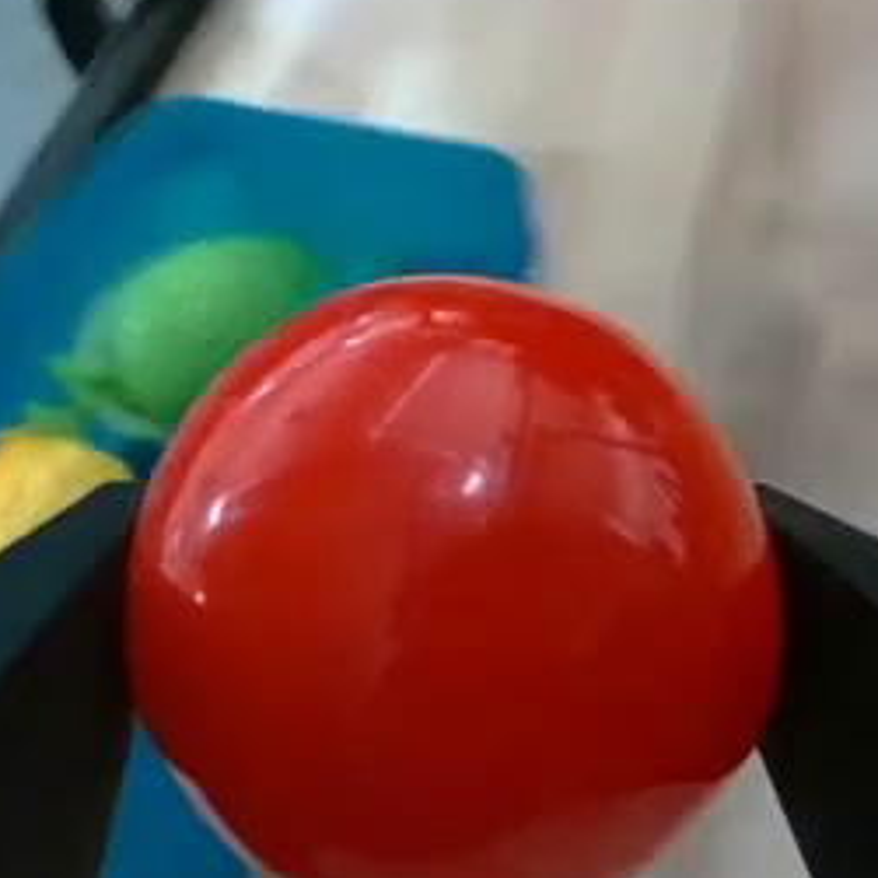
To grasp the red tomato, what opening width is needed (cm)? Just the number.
4.7

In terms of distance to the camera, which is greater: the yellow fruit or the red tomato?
yellow fruit

